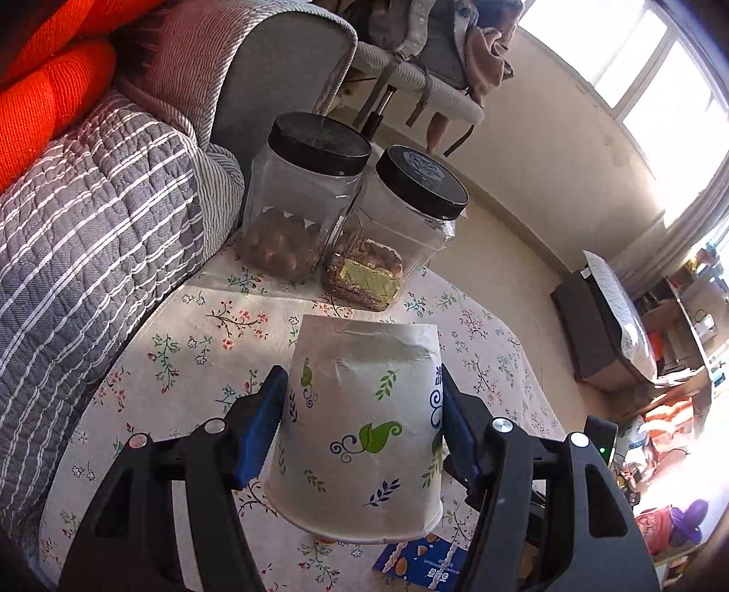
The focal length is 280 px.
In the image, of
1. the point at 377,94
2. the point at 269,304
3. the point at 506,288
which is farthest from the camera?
the point at 506,288

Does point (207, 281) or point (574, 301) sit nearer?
point (207, 281)

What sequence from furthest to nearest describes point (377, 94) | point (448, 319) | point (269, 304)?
point (377, 94) > point (448, 319) > point (269, 304)

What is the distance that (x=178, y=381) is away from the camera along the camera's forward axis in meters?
0.19

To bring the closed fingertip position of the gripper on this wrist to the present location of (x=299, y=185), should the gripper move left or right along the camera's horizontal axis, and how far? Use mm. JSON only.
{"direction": "left", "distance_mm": 49}

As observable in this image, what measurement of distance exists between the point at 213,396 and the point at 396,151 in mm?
269

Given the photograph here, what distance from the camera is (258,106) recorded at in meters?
0.21

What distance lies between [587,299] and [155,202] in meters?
1.53

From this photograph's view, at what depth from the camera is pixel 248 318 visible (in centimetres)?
25.4

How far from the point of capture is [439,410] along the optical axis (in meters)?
0.10

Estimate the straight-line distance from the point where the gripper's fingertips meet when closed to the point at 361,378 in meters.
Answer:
0.04

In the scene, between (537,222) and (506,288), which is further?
(537,222)

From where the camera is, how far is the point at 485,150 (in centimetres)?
131.1

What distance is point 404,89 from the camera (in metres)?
0.56

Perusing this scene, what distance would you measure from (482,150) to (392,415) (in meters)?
1.67

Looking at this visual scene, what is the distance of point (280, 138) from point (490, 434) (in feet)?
0.75

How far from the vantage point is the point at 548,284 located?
135.7 cm

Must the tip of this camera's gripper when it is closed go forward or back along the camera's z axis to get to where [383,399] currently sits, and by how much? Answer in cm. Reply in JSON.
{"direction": "back", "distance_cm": 4.2}

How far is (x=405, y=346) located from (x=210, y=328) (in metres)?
0.20

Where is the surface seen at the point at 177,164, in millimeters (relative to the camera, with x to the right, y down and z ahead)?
(-143, -108, 168)

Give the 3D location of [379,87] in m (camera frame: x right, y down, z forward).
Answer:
(0.049, -0.513, 0.527)

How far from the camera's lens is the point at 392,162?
21.4cm

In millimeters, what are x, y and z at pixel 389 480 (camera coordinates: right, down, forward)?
(10, 61, 82)

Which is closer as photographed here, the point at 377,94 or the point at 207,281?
the point at 207,281

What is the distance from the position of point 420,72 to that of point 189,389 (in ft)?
2.56

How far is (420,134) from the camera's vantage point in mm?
1388

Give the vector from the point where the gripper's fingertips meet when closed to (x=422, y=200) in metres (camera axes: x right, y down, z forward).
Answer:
(0.052, -0.117, 0.084)
